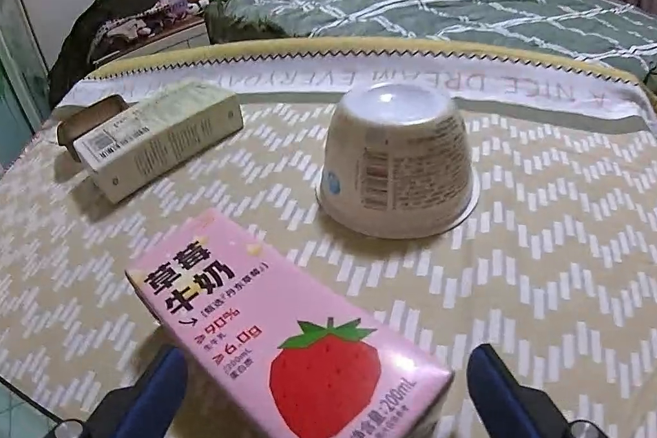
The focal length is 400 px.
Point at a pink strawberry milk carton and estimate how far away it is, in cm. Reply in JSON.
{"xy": [292, 358], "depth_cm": 11.2}
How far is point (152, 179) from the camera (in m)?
0.26
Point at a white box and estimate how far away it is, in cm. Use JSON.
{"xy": [163, 139], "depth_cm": 24.9}
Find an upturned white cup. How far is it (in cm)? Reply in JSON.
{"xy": [398, 165], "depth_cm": 17.7}
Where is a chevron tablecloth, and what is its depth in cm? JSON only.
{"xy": [557, 274], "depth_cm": 16.7}
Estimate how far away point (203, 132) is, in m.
0.27
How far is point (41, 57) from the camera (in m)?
1.65
